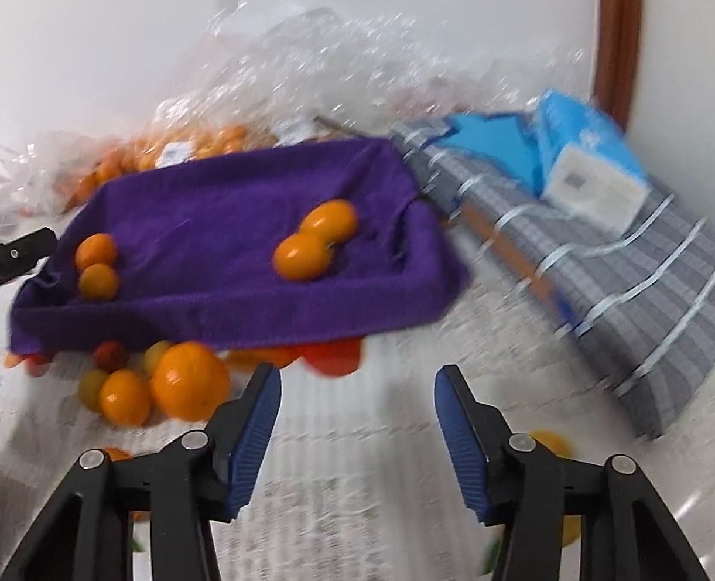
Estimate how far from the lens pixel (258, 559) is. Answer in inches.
It's about 4.9 in away.

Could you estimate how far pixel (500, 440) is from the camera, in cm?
Around 7.7 cm.

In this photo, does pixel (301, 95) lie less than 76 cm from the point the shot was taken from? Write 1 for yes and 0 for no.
1

